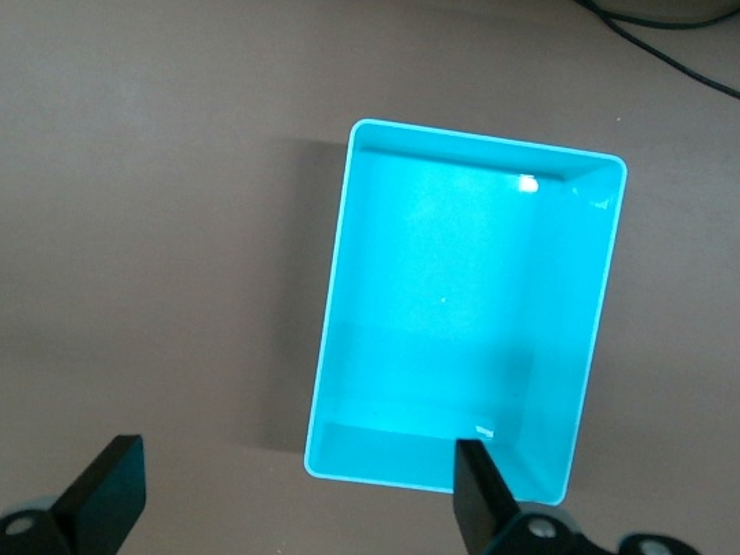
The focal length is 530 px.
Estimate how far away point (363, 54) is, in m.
0.544
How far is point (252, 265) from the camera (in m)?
0.561
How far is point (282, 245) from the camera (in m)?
0.559
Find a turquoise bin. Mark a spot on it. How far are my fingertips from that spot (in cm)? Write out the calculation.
Where the fingertips would meet: at (304, 451), depth ≈ 16.4 cm
Turquoise bin: at (474, 252), depth ≈ 56.0 cm
Forward = object depth - fingertip depth = 56.0 - 16.4 = 39.6 cm
Right of the fingertips ≈ 15.4 cm
Down from the fingertips ≈ -6.6 cm
Total distance = √(forward² + right² + down²) = √(39.6² + 15.4² + (-6.6)²) = 43.0 cm
